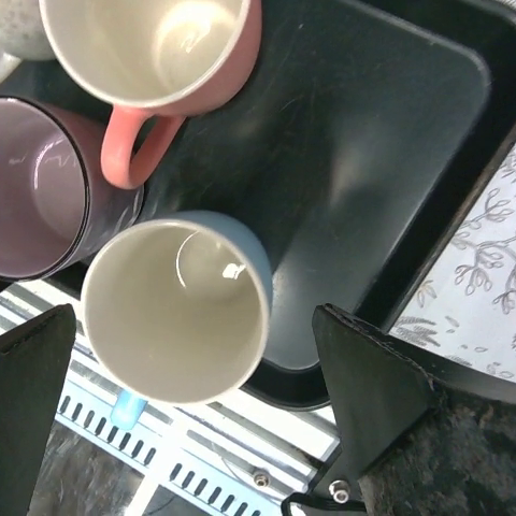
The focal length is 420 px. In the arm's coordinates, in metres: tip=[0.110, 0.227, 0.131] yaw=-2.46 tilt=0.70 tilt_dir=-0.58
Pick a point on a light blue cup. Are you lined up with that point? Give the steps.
Light blue cup: pixel (178, 292)
Where the gripper would land if it went straight down: (244, 251)
Gap right in the image ≈ -0.039 m
Gap up in the image ≈ -0.025 m
Image right, in the arm's axes = (cos(yaw), sin(yaw)) = (cos(-2.46), sin(-2.46)) = (-0.777, -0.630)
Image up, in the arm's axes = (-sin(yaw), cos(yaw)) = (0.630, -0.777)
Move = gap right * image right + gap up * image up = -0.039 * (-0.777, -0.630) + (-0.025) * (0.630, -0.777) = (0.015, 0.044) m
Target = tip + move = (0.110, 0.227) + (0.015, 0.044) = (0.125, 0.271) m
Distance to move = sqrt(0.015^2 + 0.044^2) = 0.046 m
Lined up (within 0.02 m)? 0.046 >= 0.02, so no
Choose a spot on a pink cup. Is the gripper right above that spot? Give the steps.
Pink cup: pixel (169, 59)
Where the gripper would land if it went straight down: (244, 251)
Gap right in the image ≈ -0.045 m
Gap up in the image ≈ 0.115 m
Image right, in the arm's axes = (cos(yaw), sin(yaw)) = (cos(-2.46), sin(-2.46)) = (-0.777, -0.630)
Image up, in the arm's axes = (-sin(yaw), cos(yaw)) = (0.630, -0.777)
Move = gap right * image right + gap up * image up = -0.045 * (-0.777, -0.630) + 0.115 * (0.630, -0.777) = (0.107, -0.061) m
Target = tip + move = (0.110, 0.227) + (0.107, -0.061) = (0.217, 0.166) m
Distance to move = sqrt(0.107^2 + (-0.061)^2) = 0.123 m
Lined up (within 0.02 m)? 0.123 >= 0.02, so no
